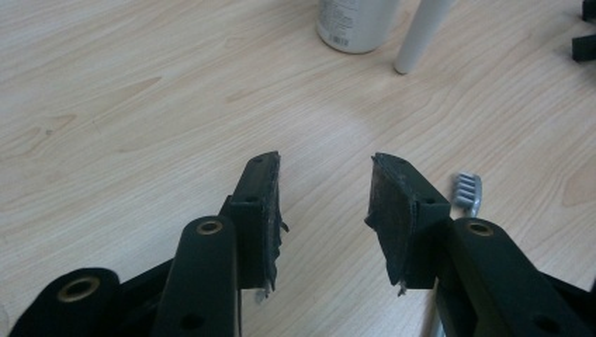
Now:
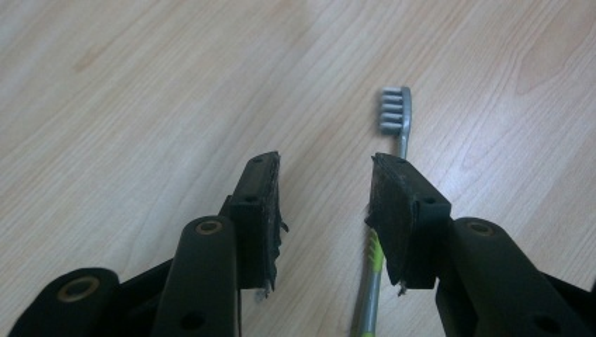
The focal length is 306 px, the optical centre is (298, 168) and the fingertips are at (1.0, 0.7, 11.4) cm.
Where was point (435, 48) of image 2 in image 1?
[498, 156]
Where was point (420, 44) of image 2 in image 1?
[487, 150]
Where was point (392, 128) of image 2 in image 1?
[466, 202]
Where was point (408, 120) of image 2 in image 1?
[479, 198]
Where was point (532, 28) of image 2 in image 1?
[573, 161]
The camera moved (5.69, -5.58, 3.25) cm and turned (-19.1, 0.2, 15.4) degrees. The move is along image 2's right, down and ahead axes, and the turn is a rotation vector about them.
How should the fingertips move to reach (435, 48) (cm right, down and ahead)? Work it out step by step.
Same point in image 1: (498, 156)
Lens distortion: small
With the camera's turn undone = (498, 156) rotated by (19.1, -0.2, -15.4) degrees = (491, -11)
Disparity in y = -11 − 48 = -59 px
Pixels from centre = -11 − 168 = -179 px
Depth = (focal length × move down − pixels from centre × move ahead) / disparity = (306 × (-5.58) − (-179) × 3.25) / (-59) = (-1707.48 − (-581.75)) / (-59) = -1125.73 / (-59) = 19.1 cm
Right of the camera = (x − centre x) × depth / focal length = (435 − 298) × 19.1 / 306 = 8.6 cm
Down from the camera = (y − centre y) × depth / focal length = (48 − 168) × 19.1 / 306 = -7.5 cm
From the fingertips = (right, down, depth) − fingertips = (8.6, -7.5, 19.1) − (1.0, 0.7, 11.4) = (7.6, -8.2, 7.7) cm
If I closed now, would that point be between the fingertips? no
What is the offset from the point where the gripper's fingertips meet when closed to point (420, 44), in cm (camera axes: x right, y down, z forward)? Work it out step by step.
Same point in image 1: (487, 150)
Lens distortion: small
With the camera's turn undone = (487, 150) rotated by (19.1, -0.2, -15.4) degrees = (479, -15)
Disparity in x = 479 − 420 = 59 px
Pixels from centre = 479 − 298 = 181 px
Depth = (focal length × move right − pixels from centre × move ahead) / disparity = (306 × 5.69 − 181 × 3.25) / 59 = (1741.14 − 588.25) / 59 = 1152.89 / 59 = 19.5 cm
Right of the camera ≈ 7.9 cm
Down from the camera ≈ -8.0 cm
From the fingertips = (right, down, depth) − fingertips = (7.9, -8.0, 19.5) − (1.0, 0.7, 11.4) = (6.9, -8.7, 8.1) cm
If I closed now, would that point be between the fingertips? no
